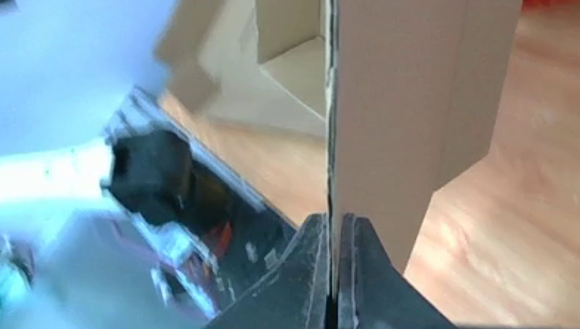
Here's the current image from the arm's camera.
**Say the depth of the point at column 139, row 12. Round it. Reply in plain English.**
The camera is separated from the point at column 139, row 12 by 0.90 m.

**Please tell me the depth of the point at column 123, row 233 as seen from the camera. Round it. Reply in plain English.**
The distance between the camera and the point at column 123, row 233 comes out to 0.83 m.

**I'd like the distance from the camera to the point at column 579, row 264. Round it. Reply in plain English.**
The distance from the camera to the point at column 579, row 264 is 0.47 m.

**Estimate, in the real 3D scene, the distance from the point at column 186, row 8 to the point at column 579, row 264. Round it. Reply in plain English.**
Measured point to point, the point at column 186, row 8 and the point at column 579, row 264 are 0.60 m apart.

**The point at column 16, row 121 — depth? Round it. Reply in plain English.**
The point at column 16, row 121 has a depth from the camera of 0.87 m.

